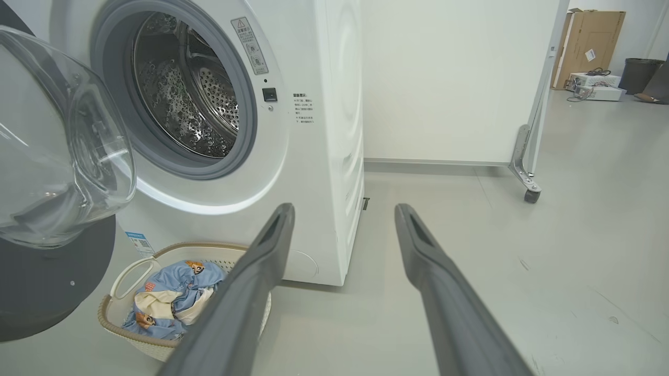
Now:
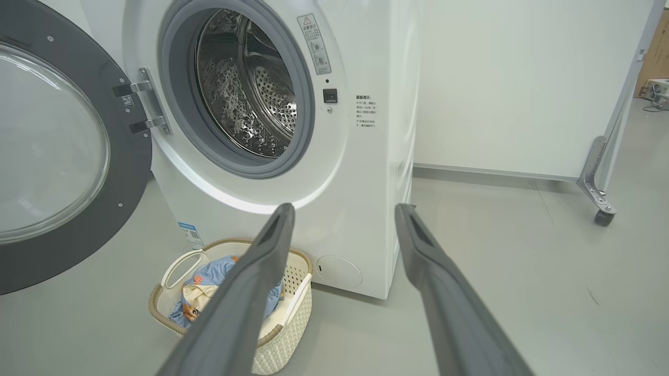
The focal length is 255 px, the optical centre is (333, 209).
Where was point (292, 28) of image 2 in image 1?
[227, 31]
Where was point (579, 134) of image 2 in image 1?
[506, 124]
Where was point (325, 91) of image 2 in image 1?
[264, 90]
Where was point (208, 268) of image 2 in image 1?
[160, 274]
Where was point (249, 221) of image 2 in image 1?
[201, 224]
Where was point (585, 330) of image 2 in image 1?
[517, 295]
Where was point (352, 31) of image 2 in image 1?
[283, 33]
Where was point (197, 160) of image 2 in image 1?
[141, 165]
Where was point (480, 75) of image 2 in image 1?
[418, 74]
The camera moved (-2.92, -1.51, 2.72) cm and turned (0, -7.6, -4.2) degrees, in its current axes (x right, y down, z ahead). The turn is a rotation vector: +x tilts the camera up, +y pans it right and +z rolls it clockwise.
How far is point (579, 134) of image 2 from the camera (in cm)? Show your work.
In image 1: (506, 124)
Lens distortion: too large to triangulate
Estimated depth ≈ 77.6 cm
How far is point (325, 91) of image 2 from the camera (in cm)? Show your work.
In image 1: (264, 90)
Lens distortion: small
Corrected for the turn = (264, 90) rotated by (0, 7.6, 4.2) degrees = (308, 89)
Shift in x = 308 − 325 = -17 px
Pixels from centre = 308 − 333 = -25 px
Depth = (focal length × move right − pixels from centre × move ahead) ÷ shift = (255 × (-2.92) − (-25) × 2.72) ÷ (-17) = (-744.6 − (-68)) ÷ (-17) = -676.6 ÷ (-17) = 39.8 cm
